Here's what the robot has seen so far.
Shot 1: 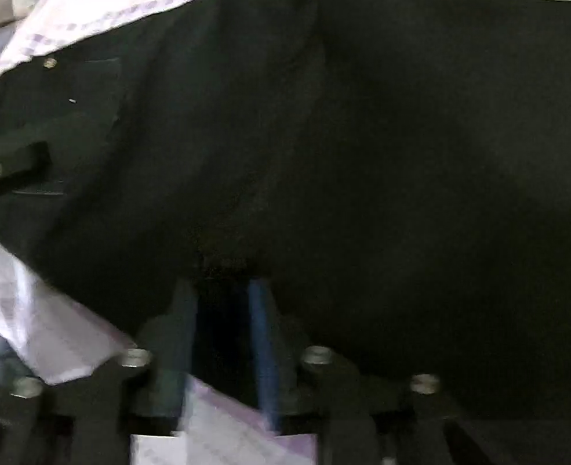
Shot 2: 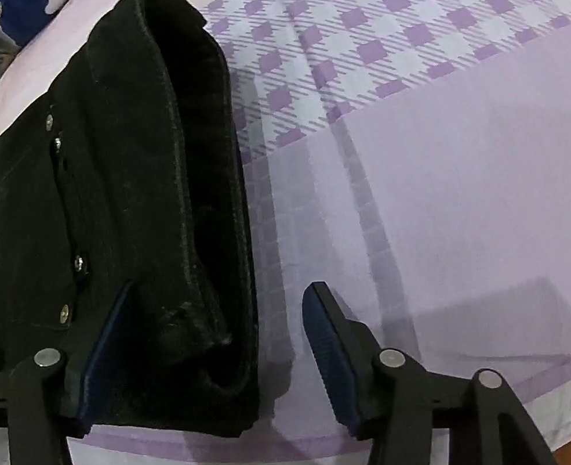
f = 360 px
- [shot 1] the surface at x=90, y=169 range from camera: 7.6 in.
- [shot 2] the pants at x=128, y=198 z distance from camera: 4.6 in.
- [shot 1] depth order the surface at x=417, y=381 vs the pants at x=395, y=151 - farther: The pants at x=395, y=151.
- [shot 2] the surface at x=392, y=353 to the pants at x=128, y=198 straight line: 3.9 in.
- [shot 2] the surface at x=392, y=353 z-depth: 3.2 in.
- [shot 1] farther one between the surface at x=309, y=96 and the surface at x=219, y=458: The surface at x=309, y=96.
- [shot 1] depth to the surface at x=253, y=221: 5.9 in.
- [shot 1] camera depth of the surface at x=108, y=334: 6.8 in.
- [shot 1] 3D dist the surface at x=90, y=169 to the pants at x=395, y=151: 6.8 in.
